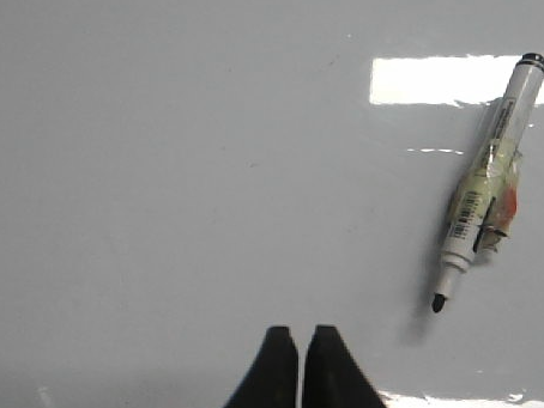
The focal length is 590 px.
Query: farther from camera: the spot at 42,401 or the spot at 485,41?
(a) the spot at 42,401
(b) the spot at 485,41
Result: b
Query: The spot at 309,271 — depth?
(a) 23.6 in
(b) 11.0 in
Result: b
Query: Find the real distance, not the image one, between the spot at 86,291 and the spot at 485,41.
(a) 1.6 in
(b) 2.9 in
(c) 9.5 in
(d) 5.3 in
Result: c
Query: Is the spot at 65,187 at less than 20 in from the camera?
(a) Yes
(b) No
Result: a
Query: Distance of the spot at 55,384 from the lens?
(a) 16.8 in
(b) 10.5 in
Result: b
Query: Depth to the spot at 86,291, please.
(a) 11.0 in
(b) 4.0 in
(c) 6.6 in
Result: a
